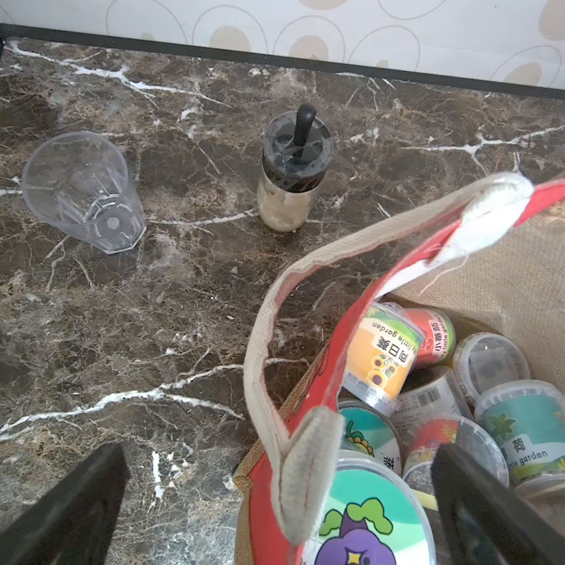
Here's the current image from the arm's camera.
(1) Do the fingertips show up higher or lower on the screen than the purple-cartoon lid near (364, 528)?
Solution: higher
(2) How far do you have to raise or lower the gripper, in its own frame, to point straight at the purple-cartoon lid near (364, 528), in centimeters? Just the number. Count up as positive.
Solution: -8.1
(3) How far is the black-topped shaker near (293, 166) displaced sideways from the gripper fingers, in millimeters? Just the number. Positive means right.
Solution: +12
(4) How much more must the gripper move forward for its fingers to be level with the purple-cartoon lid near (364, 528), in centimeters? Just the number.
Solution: 2.4
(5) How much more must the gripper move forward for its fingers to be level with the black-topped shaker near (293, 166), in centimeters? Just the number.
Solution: 21.9
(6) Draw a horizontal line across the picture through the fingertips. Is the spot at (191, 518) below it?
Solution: yes
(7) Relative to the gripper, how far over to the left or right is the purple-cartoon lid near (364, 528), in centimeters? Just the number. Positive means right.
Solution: +4.1
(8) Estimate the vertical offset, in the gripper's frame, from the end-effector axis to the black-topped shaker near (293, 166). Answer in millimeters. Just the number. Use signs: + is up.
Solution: +49
